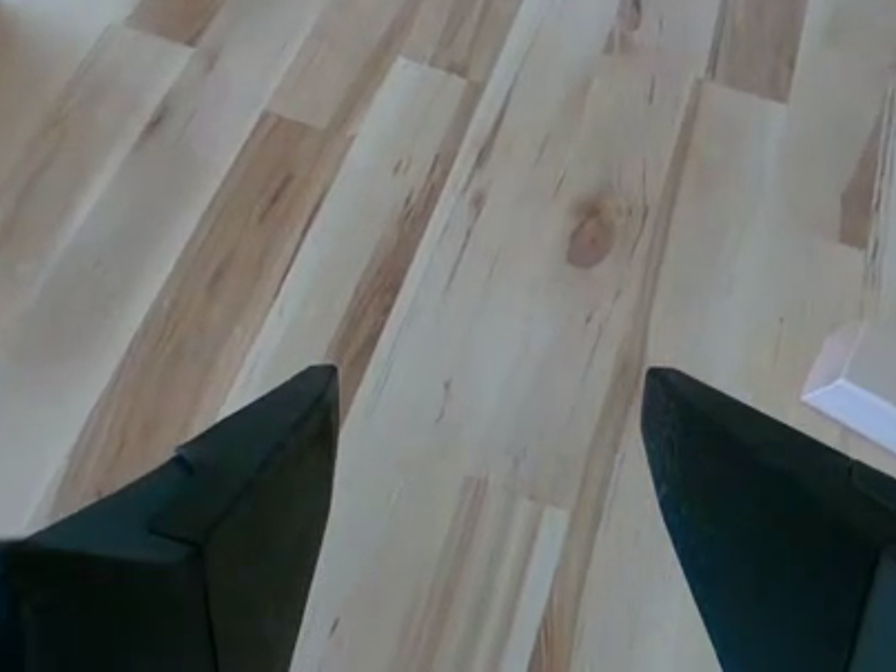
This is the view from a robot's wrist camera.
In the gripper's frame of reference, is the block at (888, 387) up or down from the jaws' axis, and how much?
64 millimetres down
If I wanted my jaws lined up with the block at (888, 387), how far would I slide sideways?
145 millimetres to the right
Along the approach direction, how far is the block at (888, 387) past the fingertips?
123 millimetres
